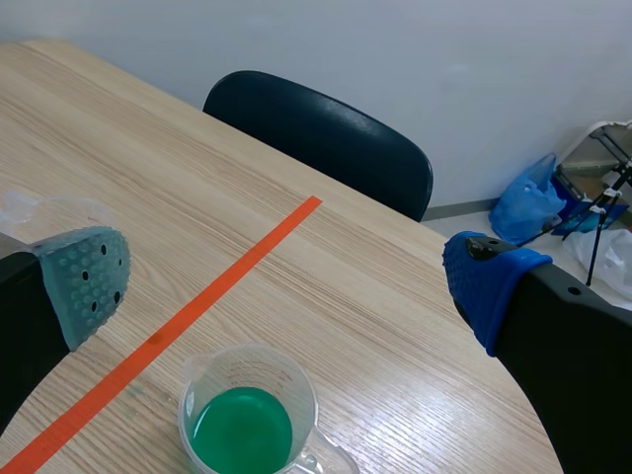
Given point [543, 157] and point [427, 126], return the one farther from the camera. Answer in a sentence.
Answer:
Point [543, 157] is further away.
Check whether the distance from the camera to point [53, 248] is below 20 cm.
Answer:
yes
how far away is point [389, 288] from the camera in this shot
Answer in a sentence.
Answer:
It's 48.3 cm away.
In terms of distance from the camera, by what margin does point [45, 38] exceed point [185, 338]? Tell me briefly.
Answer:
Something like 37.5 cm.
Please report the distance between the lens and point [78, 21]. Answer in a sentence.
Answer:
I'd say 75.3 cm.
